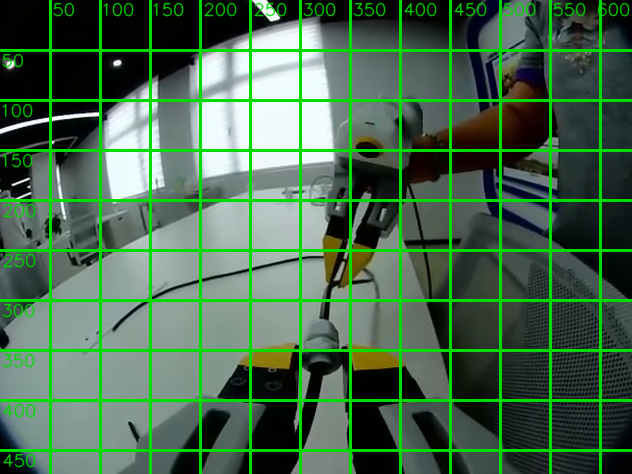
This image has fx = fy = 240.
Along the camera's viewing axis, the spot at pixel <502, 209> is one hundred sixty-five centimetres out.
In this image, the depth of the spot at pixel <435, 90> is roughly one hundred eighty-eight centimetres.
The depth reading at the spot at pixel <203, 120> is two hundred sixty-nine centimetres.
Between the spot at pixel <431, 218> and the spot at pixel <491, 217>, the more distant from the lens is the spot at pixel <431, 218>.
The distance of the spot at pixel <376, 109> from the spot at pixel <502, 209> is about two hundred twenty centimetres.
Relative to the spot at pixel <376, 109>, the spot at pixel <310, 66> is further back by one hundred ninety-seven centimetres.
